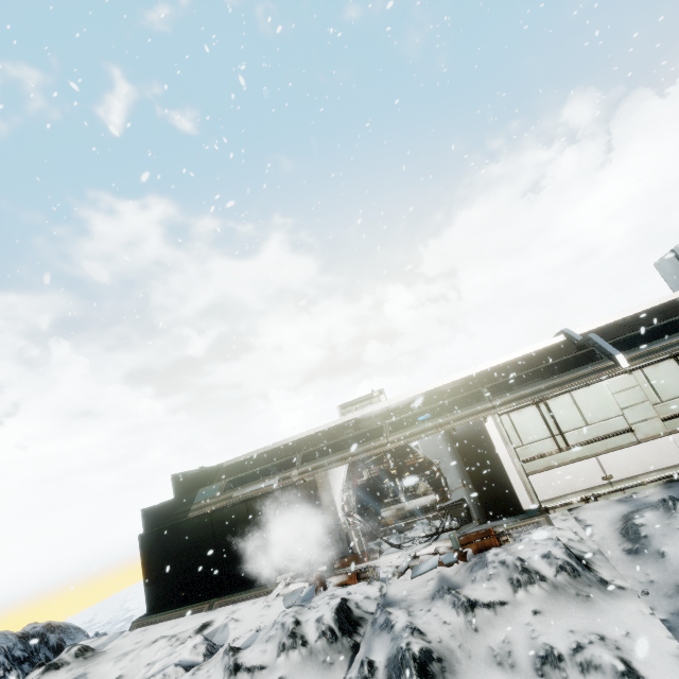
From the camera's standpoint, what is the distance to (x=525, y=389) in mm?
10625

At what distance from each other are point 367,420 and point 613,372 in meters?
8.26

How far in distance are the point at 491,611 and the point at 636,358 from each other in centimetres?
806

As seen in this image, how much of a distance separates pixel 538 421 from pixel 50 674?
619 inches

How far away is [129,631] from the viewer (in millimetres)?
11859

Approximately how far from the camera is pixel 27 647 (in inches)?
452

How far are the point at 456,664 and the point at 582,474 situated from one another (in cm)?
617

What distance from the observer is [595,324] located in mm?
12531

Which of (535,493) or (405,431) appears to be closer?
(535,493)

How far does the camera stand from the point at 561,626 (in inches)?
219

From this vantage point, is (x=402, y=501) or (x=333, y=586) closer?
(x=333, y=586)

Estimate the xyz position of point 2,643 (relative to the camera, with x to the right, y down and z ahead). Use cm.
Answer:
(-1110, 1002, 1119)

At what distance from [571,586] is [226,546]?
10685mm

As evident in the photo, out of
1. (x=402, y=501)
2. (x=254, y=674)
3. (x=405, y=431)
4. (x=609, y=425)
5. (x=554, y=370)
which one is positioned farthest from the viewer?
(x=402, y=501)

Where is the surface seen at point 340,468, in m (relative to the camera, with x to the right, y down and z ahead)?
(0.02, 4.13, 10.88)

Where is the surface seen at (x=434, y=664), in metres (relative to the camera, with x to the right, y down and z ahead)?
(1.56, 5.36, 5.59)

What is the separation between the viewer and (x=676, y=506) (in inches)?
270

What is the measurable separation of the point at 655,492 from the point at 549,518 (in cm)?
257

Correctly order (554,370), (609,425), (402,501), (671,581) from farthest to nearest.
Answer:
(402,501) → (554,370) → (609,425) → (671,581)

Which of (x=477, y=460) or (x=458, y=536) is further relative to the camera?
(x=477, y=460)

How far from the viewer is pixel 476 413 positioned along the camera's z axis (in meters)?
10.8

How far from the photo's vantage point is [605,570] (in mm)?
6672

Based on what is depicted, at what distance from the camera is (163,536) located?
13.2m
